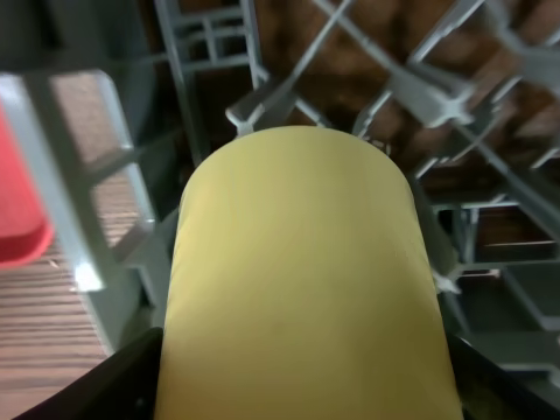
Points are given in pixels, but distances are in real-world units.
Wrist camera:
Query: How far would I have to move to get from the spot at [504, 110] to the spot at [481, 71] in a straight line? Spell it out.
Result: Two centimetres.
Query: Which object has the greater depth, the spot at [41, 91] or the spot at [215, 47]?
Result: The spot at [215, 47].
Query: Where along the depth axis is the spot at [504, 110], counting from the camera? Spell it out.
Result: Eighteen centimetres.
